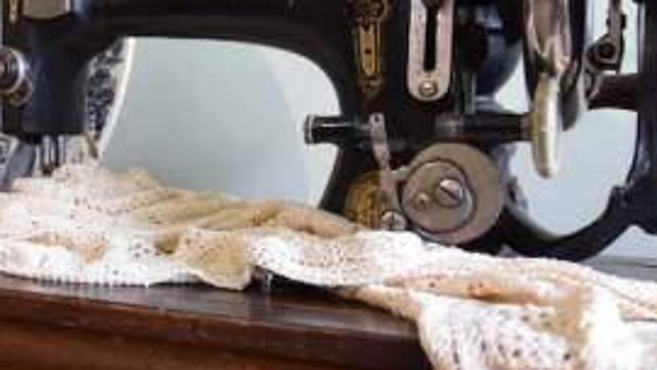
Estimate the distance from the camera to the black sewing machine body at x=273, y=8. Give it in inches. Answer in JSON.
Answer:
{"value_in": 19.5}
